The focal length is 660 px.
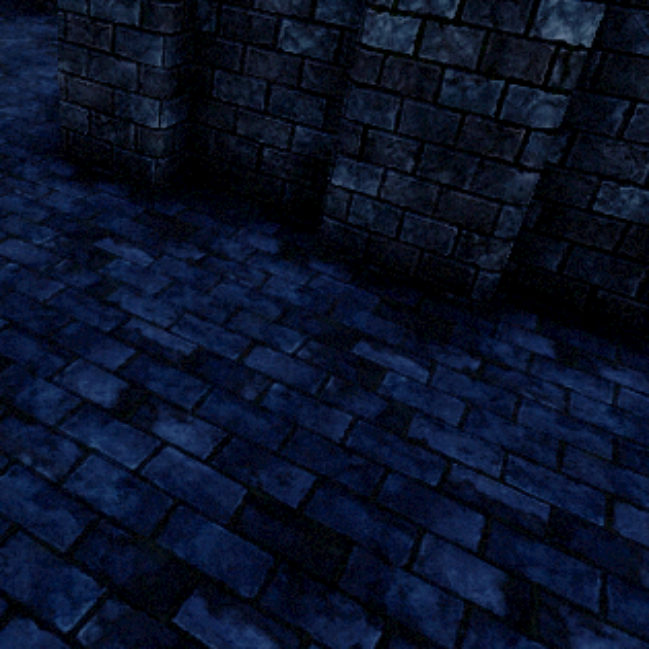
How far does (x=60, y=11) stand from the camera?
3632 mm

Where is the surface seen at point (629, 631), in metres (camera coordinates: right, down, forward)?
(0.90, 0.92, 2.28)

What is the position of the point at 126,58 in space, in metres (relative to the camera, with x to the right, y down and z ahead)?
(-1.17, -1.58, 3.63)

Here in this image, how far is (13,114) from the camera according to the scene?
466 cm

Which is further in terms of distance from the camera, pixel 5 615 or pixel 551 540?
pixel 551 540

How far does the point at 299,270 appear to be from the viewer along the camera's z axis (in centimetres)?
360

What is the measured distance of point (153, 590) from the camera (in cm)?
199

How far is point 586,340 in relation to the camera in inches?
141

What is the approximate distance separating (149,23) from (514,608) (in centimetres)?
324

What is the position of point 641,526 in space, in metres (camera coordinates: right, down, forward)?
(1.10, 0.70, 2.65)

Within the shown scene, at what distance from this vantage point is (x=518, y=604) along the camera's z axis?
226cm

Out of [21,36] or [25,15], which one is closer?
[21,36]

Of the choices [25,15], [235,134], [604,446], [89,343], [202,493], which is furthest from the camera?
[25,15]

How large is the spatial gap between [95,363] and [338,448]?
3.45ft

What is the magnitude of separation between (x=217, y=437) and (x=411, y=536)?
76cm

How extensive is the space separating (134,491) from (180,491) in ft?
0.51

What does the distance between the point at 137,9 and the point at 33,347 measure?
80.3 inches

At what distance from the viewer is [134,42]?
11.7 ft

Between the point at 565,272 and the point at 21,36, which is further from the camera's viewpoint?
the point at 21,36

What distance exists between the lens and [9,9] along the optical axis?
7238 millimetres

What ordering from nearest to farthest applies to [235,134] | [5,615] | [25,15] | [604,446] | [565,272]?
1. [5,615]
2. [604,446]
3. [565,272]
4. [235,134]
5. [25,15]

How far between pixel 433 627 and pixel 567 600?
0.48 m

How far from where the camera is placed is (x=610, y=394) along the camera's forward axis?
10.7 ft
